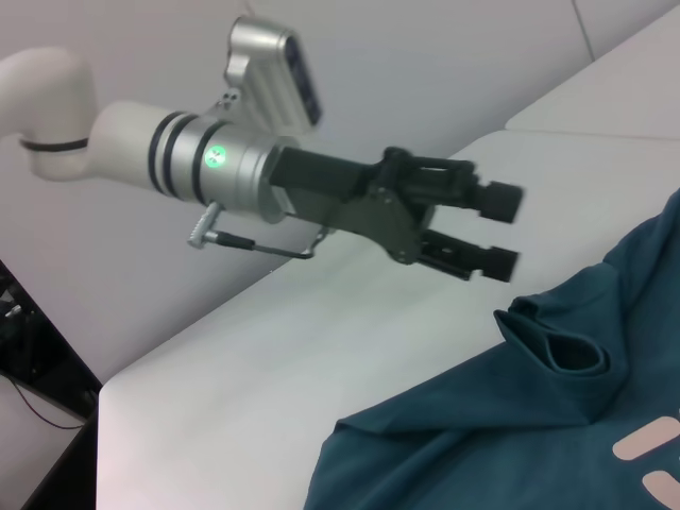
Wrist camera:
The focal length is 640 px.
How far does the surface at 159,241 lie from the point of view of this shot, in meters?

~0.790 meters

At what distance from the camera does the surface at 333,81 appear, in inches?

~32.8 inches

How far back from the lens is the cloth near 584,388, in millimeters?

~359 millimeters

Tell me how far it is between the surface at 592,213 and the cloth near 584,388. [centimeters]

~23.2 centimeters

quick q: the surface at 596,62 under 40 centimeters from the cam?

nope

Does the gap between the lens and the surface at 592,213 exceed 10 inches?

yep

